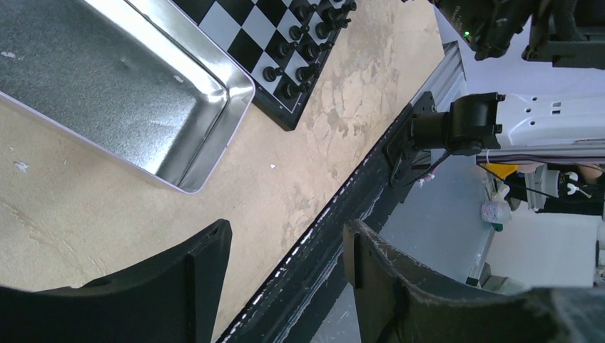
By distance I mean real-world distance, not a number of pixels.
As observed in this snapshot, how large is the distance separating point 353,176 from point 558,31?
0.924 feet

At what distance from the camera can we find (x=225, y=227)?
0.136 meters

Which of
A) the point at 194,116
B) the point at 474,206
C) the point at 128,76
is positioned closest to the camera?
the point at 128,76

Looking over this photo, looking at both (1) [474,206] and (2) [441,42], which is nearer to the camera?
(2) [441,42]

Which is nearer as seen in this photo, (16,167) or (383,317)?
(383,317)

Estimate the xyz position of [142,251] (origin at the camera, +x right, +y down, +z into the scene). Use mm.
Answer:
(-139, 65, 257)

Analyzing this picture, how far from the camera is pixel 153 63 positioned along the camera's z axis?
254 millimetres

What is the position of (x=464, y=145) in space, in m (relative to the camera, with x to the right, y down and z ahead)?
(0.239, -0.044, 0.465)

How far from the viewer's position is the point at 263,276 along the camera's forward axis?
1.136 ft

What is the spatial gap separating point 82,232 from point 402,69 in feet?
1.702

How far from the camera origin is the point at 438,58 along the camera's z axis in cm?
65.0

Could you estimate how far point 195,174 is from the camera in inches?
10.37

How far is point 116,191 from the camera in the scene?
0.242 meters

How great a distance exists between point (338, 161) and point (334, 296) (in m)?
0.185

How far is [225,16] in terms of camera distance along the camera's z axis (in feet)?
0.935

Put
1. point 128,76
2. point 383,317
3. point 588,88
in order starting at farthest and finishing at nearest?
point 588,88 > point 128,76 > point 383,317

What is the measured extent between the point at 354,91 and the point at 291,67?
14.1 cm

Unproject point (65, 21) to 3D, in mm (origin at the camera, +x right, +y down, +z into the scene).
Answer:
(-169, -108, 213)

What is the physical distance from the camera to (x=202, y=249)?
0.104 meters

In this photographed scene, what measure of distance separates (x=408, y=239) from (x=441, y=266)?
174mm

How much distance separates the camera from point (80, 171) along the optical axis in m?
0.225

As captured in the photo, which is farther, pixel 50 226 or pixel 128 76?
pixel 128 76

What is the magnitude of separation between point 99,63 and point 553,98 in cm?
50.6
